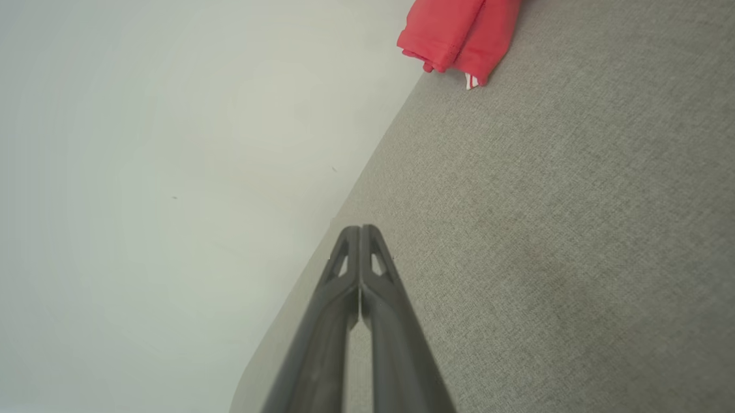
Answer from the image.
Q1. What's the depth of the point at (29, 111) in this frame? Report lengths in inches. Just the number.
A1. 17.5

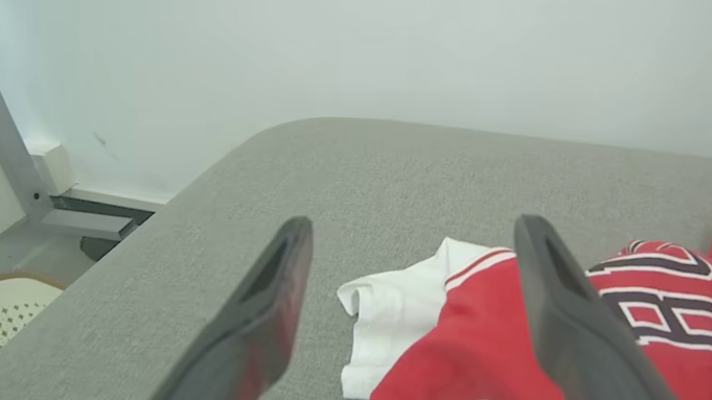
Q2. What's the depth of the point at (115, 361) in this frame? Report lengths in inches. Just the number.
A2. 11.8

